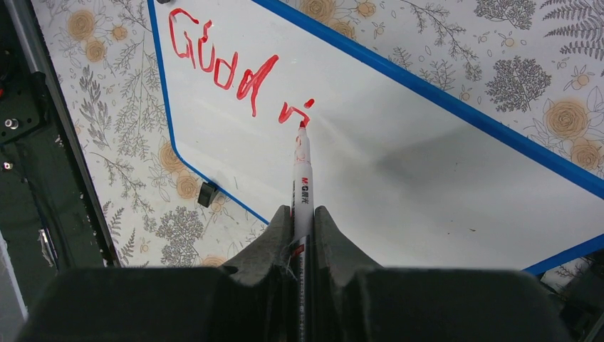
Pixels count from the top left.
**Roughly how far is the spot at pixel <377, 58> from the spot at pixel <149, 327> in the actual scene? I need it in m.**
0.151 metres or so.

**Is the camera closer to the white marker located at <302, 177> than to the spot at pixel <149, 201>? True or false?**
True.

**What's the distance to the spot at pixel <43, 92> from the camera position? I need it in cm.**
Roughly 39.4 centimetres from the viewpoint.

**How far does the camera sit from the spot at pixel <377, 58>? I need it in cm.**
I'd estimate 15.2 centimetres.

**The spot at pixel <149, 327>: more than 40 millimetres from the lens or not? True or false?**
False.

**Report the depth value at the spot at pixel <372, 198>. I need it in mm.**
212 millimetres.

